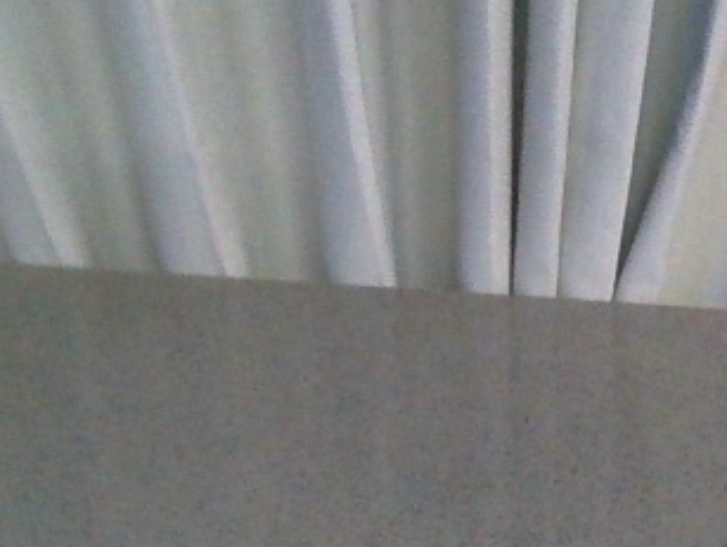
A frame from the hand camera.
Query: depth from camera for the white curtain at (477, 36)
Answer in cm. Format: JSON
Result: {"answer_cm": 60.1}
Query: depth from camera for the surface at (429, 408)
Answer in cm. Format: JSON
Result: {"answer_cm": 56.2}
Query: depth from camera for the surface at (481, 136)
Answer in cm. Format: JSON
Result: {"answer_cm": 63.2}
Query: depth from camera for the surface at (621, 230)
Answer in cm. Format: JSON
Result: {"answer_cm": 63.0}
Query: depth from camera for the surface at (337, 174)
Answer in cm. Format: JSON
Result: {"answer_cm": 68.2}
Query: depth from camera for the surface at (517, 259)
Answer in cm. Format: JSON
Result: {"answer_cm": 67.1}
